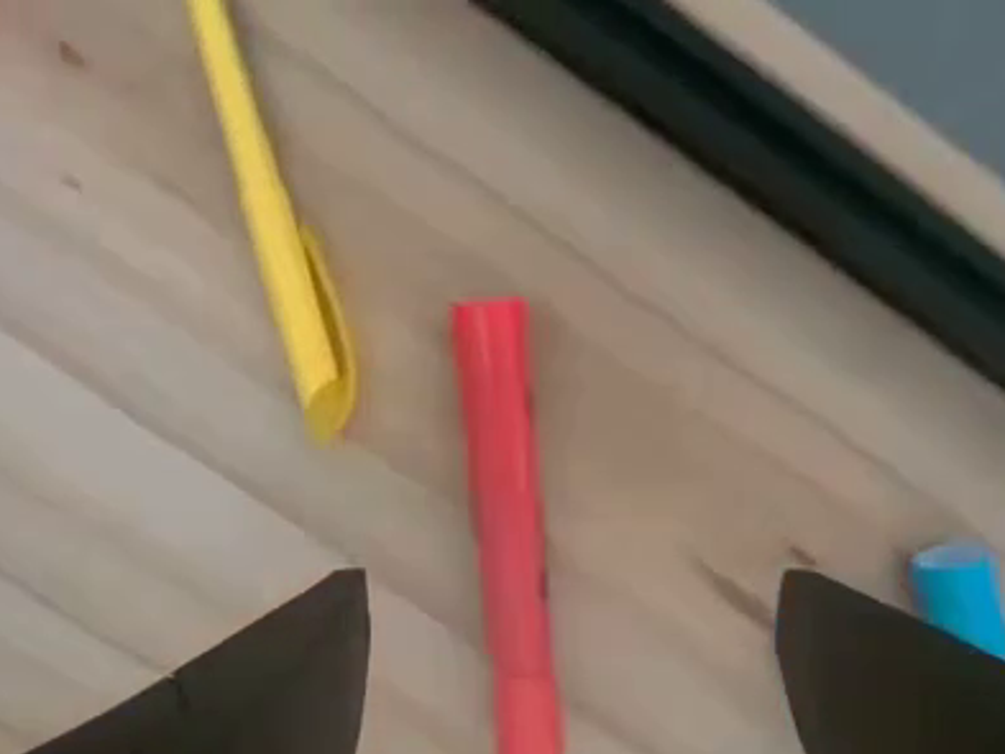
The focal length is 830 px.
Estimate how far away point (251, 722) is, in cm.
6.7
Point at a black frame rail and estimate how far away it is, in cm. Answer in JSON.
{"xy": [919, 256], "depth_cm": 19.5}
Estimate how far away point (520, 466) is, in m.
0.201
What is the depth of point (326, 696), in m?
0.085
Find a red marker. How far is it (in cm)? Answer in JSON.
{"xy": [505, 601], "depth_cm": 20.7}
